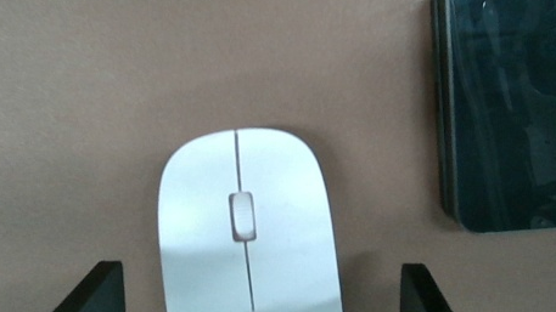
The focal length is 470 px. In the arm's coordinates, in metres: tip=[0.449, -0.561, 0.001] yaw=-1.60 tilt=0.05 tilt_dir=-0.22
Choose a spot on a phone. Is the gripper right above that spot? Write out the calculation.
Phone: pixel (550, 102)
Where the gripper would land: (262, 291)
Error right in the image ≈ 0.096 m
Error up in the image ≈ 0.065 m
Image right, in the arm's axes = (cos(yaw), sin(yaw)) = (cos(-1.60), sin(-1.60)) = (-0.029, -1.000)
Image up, in the arm's axes = (-sin(yaw), cos(yaw)) = (1.000, -0.029)
Move = error right * image right + error up * image up = 0.096 * (-0.029, -1.000) + 0.065 * (1.000, -0.029) = (0.062, -0.098) m
Target = tip + move = (0.449, -0.561) + (0.062, -0.098) = (0.511, -0.659) m
Length of the move = sqrt(0.062^2 + (-0.098)^2) = 0.116 m
Lined up (within 0.02 m)? 0.116 >= 0.02, so no
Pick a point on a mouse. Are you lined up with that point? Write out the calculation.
Mouse: pixel (250, 267)
Where the gripper would land: (262, 291)
Error right in the image ≈ -0.003 m
Error up in the image ≈ 0.015 m
Image right, in the arm's axes = (cos(yaw), sin(yaw)) = (cos(-1.60), sin(-1.60)) = (-0.029, -1.000)
Image up, in the arm's axes = (-sin(yaw), cos(yaw)) = (1.000, -0.029)
Move = error right * image right + error up * image up = -0.003 * (-0.029, -1.000) + 0.015 * (1.000, -0.029) = (0.015, 0.003) m
Target = tip + move = (0.449, -0.561) + (0.015, 0.003) = (0.464, -0.558) m
Length of the move = sqrt(0.015^2 + 0.003^2) = 0.015 m
Lined up (within 0.02 m)? 0.015 < 0.02, so yes
